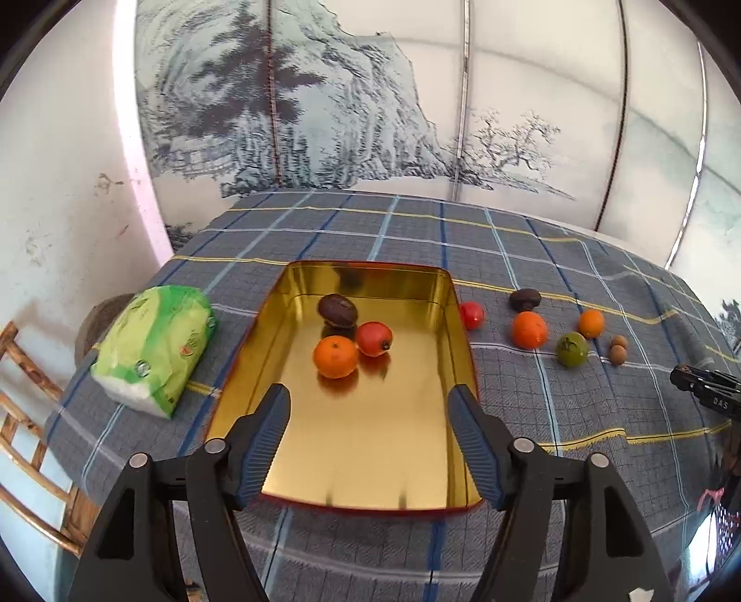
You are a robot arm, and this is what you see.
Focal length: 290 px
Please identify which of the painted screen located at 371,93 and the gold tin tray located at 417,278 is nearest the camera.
gold tin tray
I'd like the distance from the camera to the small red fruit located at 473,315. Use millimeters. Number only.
278
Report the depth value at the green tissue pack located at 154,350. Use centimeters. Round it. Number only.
20
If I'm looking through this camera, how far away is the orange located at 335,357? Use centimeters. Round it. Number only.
23
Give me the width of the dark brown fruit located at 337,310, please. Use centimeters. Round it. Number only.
4
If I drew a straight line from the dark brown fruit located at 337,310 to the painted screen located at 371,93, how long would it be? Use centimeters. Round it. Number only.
61
